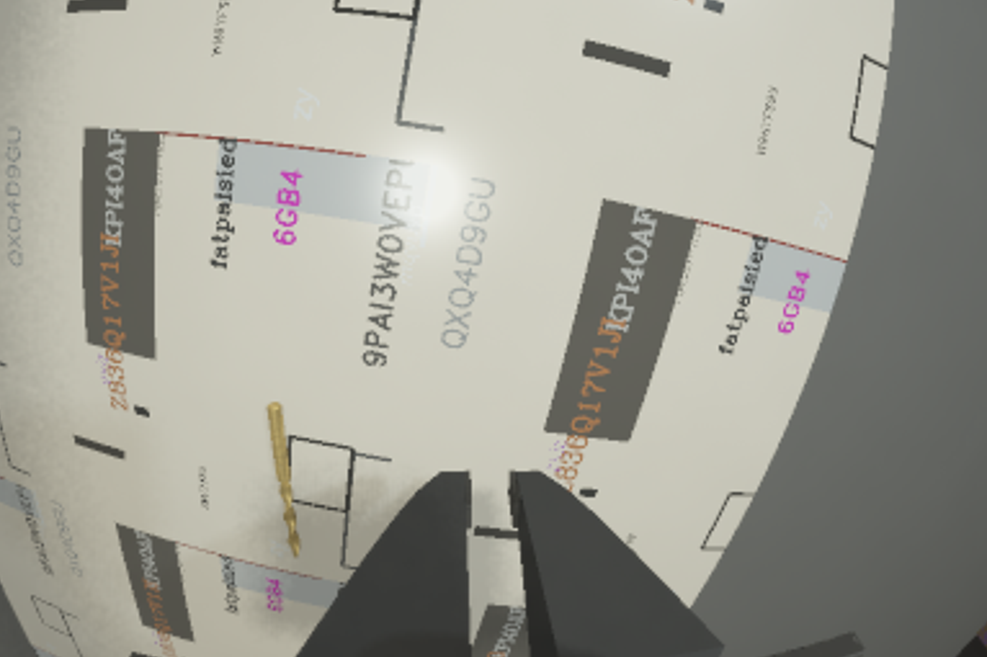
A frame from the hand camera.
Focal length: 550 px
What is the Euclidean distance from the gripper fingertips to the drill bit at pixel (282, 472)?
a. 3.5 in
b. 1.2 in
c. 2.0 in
a. 3.5 in

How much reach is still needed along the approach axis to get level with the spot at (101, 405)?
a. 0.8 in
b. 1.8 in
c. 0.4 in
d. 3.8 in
b. 1.8 in

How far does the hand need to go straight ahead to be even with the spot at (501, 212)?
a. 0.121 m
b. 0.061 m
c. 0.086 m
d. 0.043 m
d. 0.043 m

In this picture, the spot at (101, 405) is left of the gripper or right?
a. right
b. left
b. left

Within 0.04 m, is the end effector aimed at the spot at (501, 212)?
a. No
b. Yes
a. No

